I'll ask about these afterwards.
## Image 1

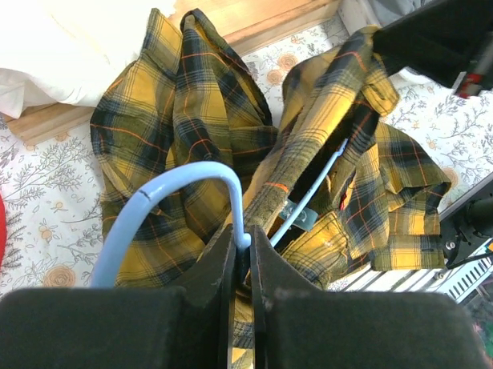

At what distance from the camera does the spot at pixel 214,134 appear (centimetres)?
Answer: 44.4
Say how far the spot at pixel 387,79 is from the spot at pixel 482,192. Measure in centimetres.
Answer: 43.1
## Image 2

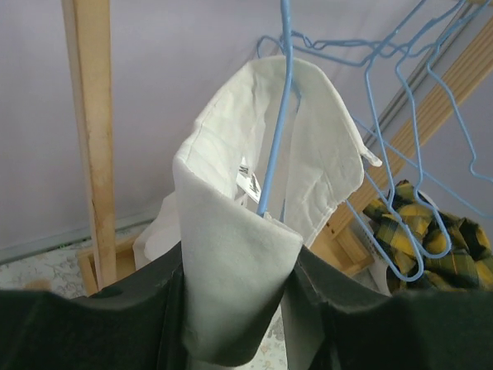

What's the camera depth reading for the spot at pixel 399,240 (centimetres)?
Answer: 63.9
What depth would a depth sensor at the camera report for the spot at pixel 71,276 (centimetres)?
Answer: 57.0
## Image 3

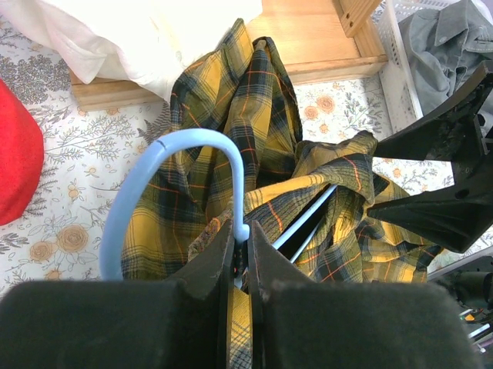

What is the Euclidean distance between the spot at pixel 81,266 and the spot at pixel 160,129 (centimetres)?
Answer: 23.7
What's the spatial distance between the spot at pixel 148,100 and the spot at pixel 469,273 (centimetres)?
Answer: 63.9
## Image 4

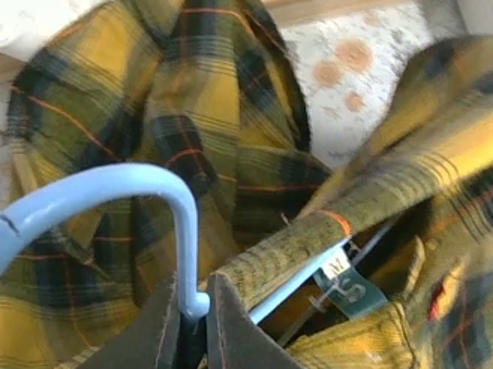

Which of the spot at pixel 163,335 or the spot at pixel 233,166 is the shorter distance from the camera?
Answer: spot at pixel 163,335
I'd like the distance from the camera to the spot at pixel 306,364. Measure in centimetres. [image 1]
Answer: 2.9
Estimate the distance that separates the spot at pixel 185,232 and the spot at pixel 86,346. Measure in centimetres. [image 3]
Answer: 35.7
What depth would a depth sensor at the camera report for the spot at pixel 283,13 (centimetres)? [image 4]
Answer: 57.5
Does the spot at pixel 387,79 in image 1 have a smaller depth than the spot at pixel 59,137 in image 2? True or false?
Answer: True.
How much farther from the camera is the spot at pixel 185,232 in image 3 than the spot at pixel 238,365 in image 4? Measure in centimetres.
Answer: 29.3
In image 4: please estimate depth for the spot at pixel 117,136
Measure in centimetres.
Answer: 46.4
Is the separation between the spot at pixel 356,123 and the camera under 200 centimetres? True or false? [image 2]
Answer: True.
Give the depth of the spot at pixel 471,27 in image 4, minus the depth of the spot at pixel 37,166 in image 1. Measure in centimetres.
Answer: 19.6
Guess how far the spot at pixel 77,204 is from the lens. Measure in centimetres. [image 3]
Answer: 43.1
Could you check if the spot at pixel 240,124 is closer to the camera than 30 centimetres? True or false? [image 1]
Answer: False.
